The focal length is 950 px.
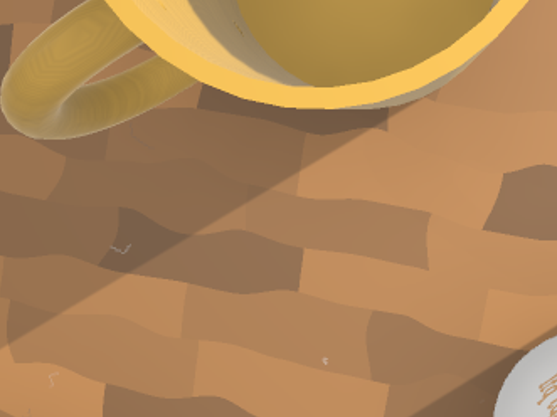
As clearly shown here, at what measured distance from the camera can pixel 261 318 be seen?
0.25 m

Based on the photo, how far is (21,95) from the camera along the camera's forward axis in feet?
0.53

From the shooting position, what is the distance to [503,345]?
24.5 cm

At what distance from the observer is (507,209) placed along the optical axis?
0.24m

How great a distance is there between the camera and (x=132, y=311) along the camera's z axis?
25.9 centimetres

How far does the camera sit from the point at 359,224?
24.7 centimetres

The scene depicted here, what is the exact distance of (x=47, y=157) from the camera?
25.8 centimetres

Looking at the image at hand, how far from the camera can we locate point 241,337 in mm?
255
